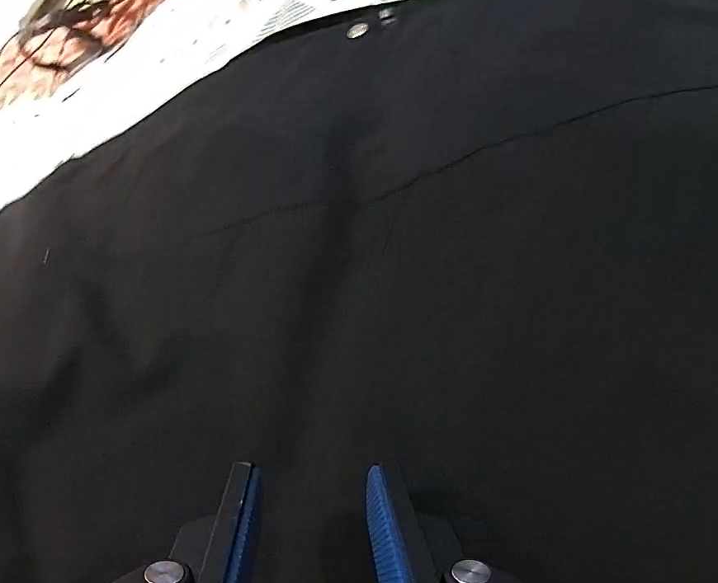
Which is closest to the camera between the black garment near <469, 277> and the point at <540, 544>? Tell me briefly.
The point at <540, 544>, by the look of it.
